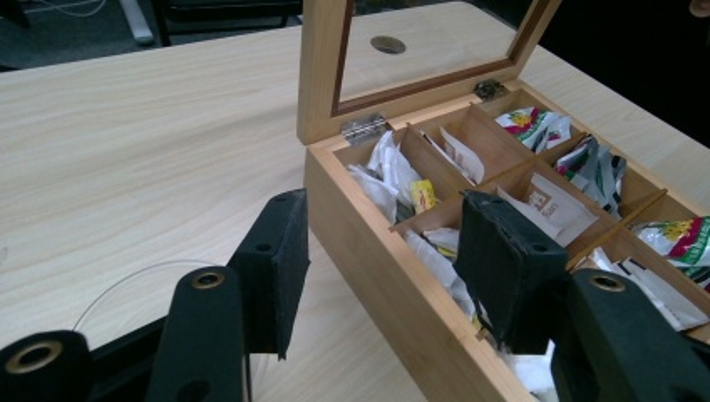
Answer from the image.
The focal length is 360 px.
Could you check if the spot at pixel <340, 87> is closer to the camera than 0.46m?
Yes
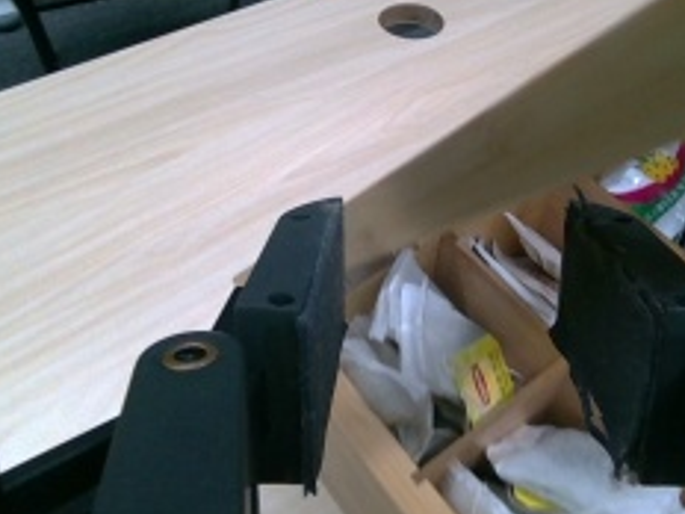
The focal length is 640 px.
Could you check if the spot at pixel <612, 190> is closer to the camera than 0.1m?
No
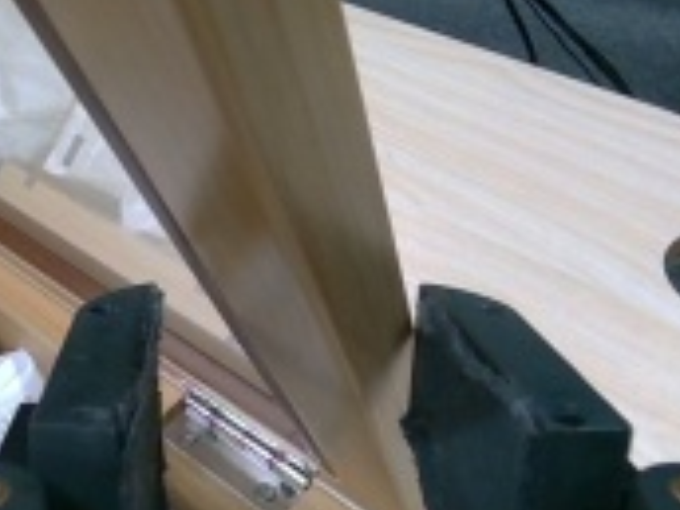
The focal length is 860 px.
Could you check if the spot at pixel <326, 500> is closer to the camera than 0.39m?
Yes
